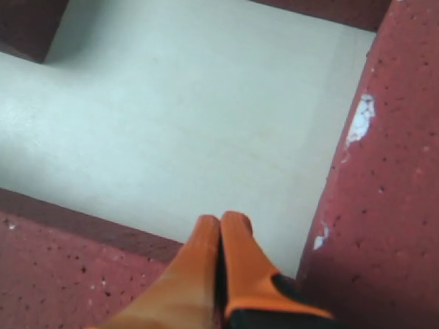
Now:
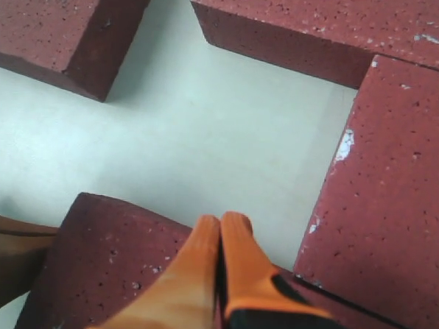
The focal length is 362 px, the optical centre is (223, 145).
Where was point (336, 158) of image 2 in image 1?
[349, 137]
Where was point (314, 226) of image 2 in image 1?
[320, 238]
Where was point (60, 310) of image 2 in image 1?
out of view
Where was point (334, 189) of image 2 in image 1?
[348, 182]
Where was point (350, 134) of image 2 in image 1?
[369, 101]
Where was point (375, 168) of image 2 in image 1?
[407, 150]
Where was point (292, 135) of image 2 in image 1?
[285, 105]
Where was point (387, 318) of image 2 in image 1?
out of view
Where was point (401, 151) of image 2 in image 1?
out of view
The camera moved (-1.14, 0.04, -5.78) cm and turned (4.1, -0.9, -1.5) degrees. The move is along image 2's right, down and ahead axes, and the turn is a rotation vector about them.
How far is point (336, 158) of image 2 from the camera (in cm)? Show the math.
Match in image 1: (349, 137)
Lens distortion: small
With the camera's turn undone = (349, 137) rotated by (-4.1, 0.9, 1.5) degrees = (355, 166)
Disparity in x = 355 − 336 = 19 px
Pixels from centre = 355 − 223 = 132 px
Depth = (focal length × move right − pixels from centre × move ahead) ÷ disparity = (362 × (-1.14) − 132 × (-5.78)) ÷ 19 = (-412.68 − (-762.96)) ÷ 19 = 350.28 ÷ 19 = 18.4 cm
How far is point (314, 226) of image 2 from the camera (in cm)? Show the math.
Match in image 1: (320, 238)
Lens distortion: small
With the camera's turn undone = (320, 238) rotated by (-4.1, 0.9, 1.5) degrees = (325, 269)
Disparity in y = 269 − 226 = 43 px
Pixels from centre = 269 − 145 = 124 px
Depth = (focal length × move down − pixels from centre × move ahead) ÷ disparity = (362 × 0.04 − 124 × (-5.78)) ÷ 43 = (14.48 − (-716.72)) ÷ 43 = 731.2 ÷ 43 = 17.0 cm
